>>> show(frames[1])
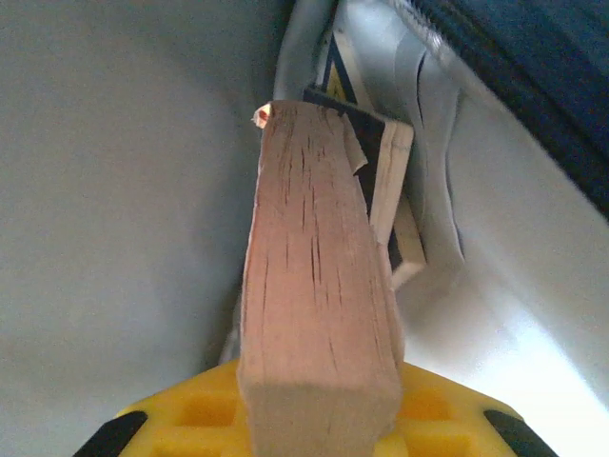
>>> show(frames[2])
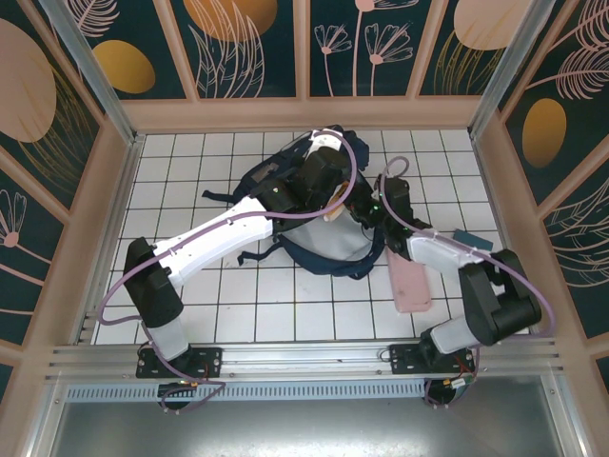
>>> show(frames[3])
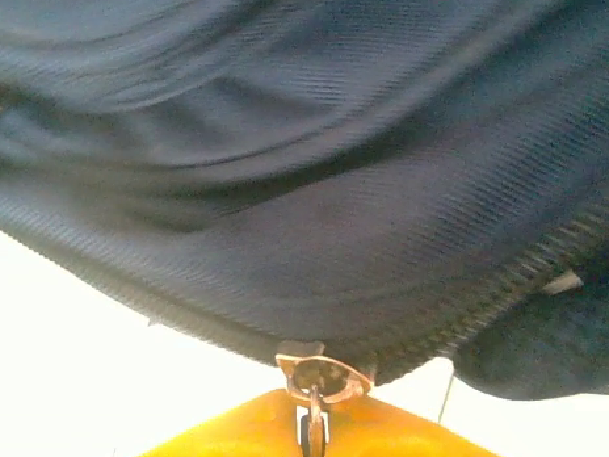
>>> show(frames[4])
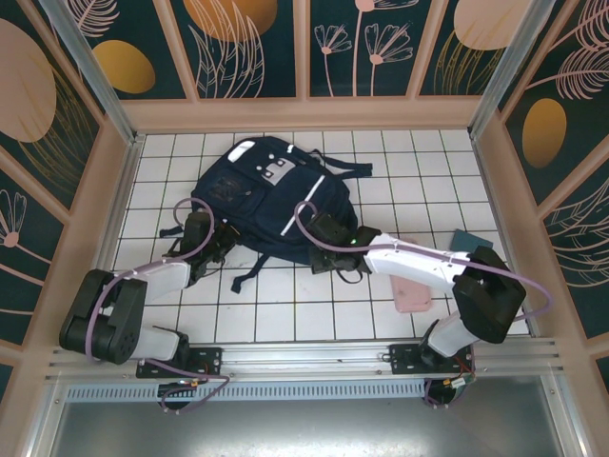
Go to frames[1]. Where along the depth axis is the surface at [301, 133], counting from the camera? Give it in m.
Approximately 0.098 m.

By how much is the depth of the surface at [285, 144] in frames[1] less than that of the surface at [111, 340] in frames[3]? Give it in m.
0.082 m.

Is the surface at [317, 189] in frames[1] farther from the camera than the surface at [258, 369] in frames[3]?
No.

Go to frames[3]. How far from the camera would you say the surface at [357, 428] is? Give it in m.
Approximately 0.075 m.

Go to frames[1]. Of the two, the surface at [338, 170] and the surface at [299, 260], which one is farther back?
The surface at [338, 170].

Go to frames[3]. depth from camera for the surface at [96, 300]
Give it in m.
Approximately 0.177 m.

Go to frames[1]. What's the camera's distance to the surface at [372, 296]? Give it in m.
Approximately 0.063 m.

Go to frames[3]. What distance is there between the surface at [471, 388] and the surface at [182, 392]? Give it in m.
Approximately 0.093 m.

